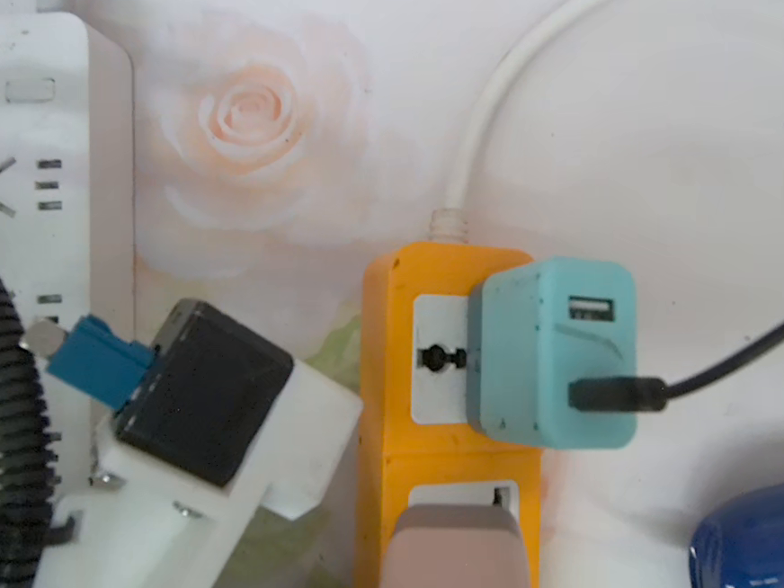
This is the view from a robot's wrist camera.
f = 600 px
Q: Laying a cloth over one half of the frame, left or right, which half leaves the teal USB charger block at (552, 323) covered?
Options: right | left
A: right
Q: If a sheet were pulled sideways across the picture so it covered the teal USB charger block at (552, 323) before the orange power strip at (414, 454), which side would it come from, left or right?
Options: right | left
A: right
